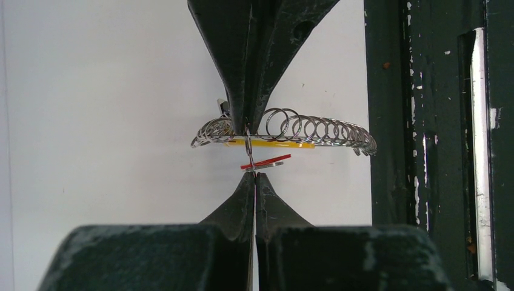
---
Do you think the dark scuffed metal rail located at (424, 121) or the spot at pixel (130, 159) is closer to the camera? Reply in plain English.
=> The dark scuffed metal rail located at (424, 121), it seems.
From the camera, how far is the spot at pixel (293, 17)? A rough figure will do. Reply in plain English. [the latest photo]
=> It's about 87 millimeters away.
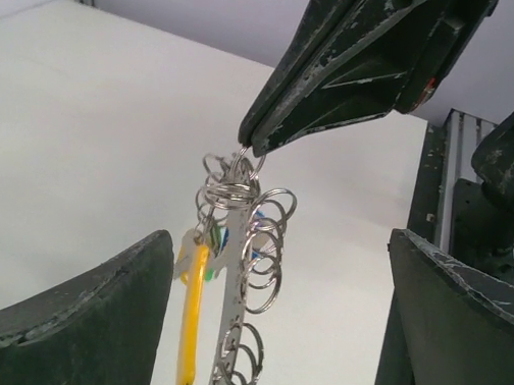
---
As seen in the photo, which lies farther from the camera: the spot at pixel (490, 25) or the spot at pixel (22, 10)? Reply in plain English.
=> It would be the spot at pixel (22, 10).
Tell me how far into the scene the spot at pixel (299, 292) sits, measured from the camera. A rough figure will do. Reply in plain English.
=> Roughly 409 millimeters.
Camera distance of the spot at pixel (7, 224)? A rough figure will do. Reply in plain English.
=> It's 421 millimeters away.
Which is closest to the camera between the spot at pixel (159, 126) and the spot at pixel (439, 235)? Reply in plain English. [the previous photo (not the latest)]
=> It looks like the spot at pixel (439, 235) is nearer.
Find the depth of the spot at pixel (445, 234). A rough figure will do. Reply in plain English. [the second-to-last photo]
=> Approximately 248 millimeters.
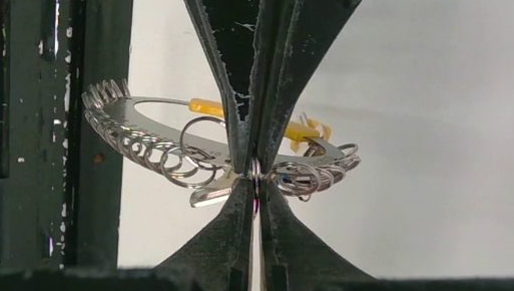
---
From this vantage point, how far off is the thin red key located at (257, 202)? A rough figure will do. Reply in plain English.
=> Close to 125 millimeters.
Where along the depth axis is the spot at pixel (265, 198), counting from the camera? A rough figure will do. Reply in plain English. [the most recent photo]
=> That's 124 millimeters.
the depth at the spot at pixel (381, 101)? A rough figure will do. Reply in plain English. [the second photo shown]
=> The camera is 208 millimeters from the spot at pixel (381, 101).
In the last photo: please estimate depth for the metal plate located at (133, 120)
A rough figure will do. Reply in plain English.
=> Roughly 194 millimeters.
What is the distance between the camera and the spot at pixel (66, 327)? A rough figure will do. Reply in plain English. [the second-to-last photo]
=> It's roughly 80 millimeters from the lens.
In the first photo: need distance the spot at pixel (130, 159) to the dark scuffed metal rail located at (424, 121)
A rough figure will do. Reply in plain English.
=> Around 400 millimeters, point to point.
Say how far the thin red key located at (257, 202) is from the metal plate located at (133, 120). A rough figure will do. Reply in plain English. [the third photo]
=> ~92 millimeters
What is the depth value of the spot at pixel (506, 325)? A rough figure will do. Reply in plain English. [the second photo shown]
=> Around 70 millimeters.
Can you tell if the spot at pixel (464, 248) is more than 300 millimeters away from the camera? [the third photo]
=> yes
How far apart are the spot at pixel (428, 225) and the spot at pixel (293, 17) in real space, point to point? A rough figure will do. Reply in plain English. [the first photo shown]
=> roughly 257 millimeters
